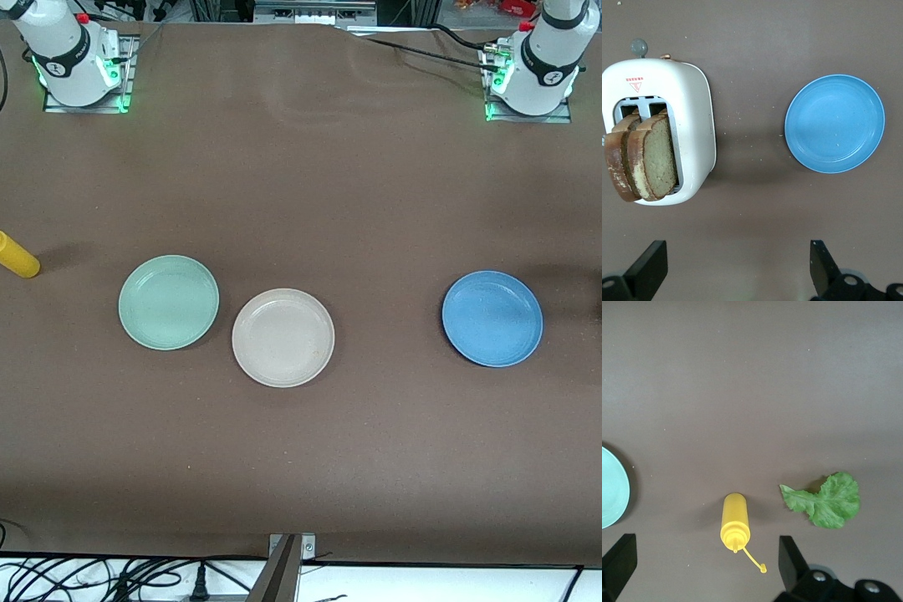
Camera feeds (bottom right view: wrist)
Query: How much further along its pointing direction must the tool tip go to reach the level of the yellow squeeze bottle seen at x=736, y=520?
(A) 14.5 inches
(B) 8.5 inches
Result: (B)
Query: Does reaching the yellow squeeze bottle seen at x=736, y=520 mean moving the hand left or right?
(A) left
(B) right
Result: (B)
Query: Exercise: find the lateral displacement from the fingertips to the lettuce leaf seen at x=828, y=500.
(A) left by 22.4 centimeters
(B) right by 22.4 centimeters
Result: (B)
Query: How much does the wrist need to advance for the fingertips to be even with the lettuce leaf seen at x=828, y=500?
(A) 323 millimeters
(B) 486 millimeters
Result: (A)
